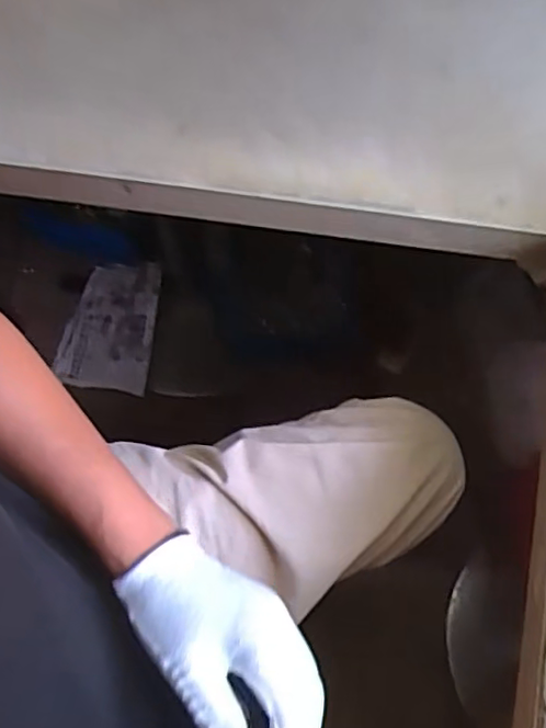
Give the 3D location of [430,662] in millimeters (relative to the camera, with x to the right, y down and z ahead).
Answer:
(274, 519, 1098)

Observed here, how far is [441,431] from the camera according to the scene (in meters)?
0.643

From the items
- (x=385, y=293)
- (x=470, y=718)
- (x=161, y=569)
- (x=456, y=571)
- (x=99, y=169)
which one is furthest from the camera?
(x=385, y=293)

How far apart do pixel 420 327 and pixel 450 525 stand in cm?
38.4

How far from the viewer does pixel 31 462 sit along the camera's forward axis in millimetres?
415

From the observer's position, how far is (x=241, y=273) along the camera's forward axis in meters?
1.323

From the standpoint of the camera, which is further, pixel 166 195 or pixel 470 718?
pixel 470 718

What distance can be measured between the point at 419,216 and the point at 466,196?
0.146ft

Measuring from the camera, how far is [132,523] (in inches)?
16.31

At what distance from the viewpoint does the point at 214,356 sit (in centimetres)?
131.4

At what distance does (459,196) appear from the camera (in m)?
0.566

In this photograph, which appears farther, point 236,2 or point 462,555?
point 462,555

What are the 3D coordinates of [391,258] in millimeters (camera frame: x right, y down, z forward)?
(228, -199, 1249)

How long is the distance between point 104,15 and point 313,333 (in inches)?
29.90

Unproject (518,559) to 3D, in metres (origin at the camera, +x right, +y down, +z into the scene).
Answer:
(0.439, 0.351, 1.133)

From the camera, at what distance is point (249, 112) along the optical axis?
60.8 cm

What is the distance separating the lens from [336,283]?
4.247 feet

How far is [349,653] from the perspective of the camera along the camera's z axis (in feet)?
3.724

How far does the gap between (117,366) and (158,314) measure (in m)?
0.132

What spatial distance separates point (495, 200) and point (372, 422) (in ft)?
0.761

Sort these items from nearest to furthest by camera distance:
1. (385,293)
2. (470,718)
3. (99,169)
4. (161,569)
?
(161,569) < (99,169) < (470,718) < (385,293)

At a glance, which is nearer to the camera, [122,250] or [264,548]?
[264,548]

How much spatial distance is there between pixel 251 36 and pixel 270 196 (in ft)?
0.556
